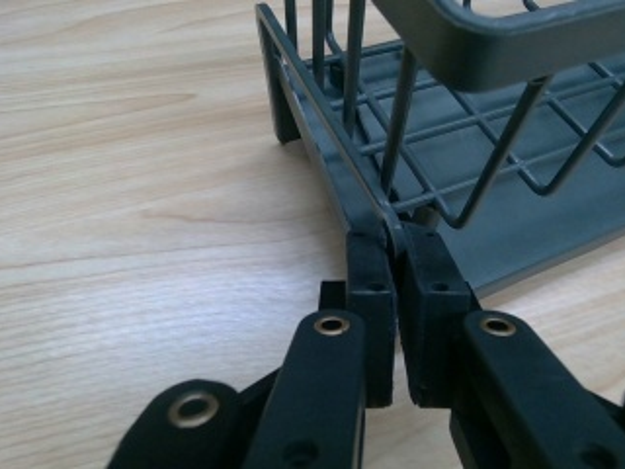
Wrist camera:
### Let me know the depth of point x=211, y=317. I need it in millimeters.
140 mm.

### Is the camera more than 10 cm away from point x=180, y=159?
Yes.

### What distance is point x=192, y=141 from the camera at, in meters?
0.177 m.

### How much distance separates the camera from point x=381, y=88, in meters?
0.165 m.

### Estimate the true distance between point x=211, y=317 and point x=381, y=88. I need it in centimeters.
10.6 cm.

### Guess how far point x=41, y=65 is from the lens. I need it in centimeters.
19.7 cm.

